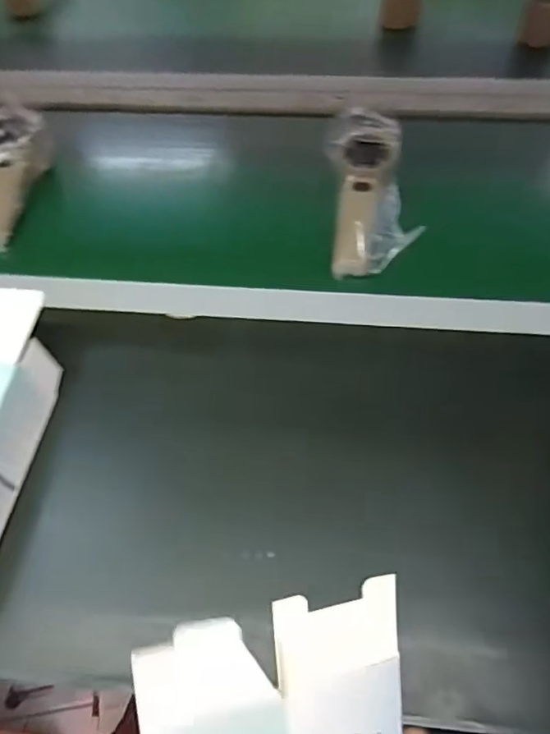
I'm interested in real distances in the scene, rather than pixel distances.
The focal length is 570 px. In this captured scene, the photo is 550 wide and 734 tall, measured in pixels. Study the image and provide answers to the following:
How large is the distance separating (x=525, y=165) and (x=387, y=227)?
25.6cm

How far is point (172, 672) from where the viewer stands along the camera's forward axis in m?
0.22

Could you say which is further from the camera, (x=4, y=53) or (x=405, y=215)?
(x=4, y=53)

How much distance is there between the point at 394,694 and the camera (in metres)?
0.26

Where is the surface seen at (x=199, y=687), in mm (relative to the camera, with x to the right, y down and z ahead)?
(-30, 126, 224)

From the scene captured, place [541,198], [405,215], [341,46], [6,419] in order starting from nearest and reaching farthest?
[6,419]
[541,198]
[405,215]
[341,46]

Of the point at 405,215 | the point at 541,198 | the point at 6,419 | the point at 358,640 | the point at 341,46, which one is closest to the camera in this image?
the point at 358,640

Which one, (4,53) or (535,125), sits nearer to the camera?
(535,125)

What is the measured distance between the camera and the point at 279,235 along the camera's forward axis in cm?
83.9

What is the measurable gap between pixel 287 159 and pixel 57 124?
307 mm

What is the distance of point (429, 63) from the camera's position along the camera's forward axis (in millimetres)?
1045

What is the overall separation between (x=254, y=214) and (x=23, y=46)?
52.1 centimetres

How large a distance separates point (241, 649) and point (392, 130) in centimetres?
51.8

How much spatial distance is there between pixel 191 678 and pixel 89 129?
27.84 inches

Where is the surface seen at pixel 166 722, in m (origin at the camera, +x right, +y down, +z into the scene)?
(-0.043, 0.139, 0.223)

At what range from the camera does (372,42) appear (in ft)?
2.99

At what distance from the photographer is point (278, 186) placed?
816mm

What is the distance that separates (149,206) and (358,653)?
2.284ft

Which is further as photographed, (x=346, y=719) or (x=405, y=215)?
(x=405, y=215)

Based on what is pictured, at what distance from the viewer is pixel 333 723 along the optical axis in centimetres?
24.4

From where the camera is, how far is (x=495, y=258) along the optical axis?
0.73m

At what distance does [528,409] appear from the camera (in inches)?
18.53

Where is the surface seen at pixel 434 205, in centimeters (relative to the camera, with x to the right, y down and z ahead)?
(22.2, -22.4, 79.0)
